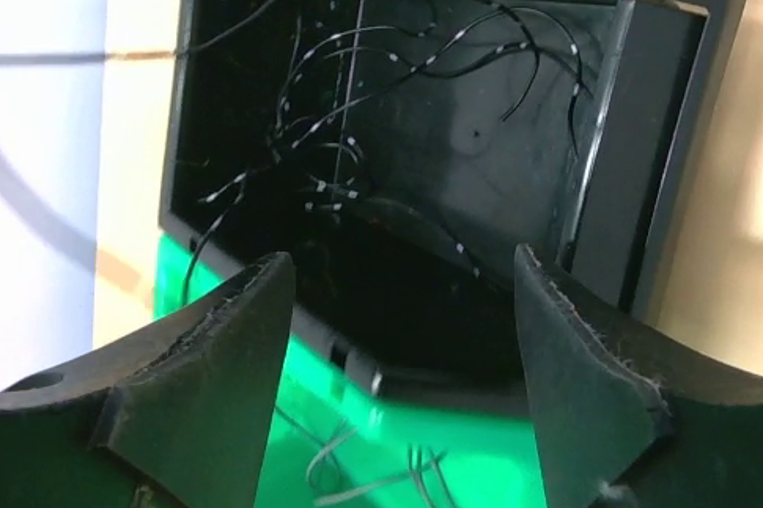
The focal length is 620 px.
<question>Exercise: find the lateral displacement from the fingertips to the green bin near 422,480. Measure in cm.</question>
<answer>0.4 centimetres to the right.</answer>
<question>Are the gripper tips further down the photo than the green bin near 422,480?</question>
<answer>No.</answer>
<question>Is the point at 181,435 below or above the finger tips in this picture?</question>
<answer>Below.</answer>
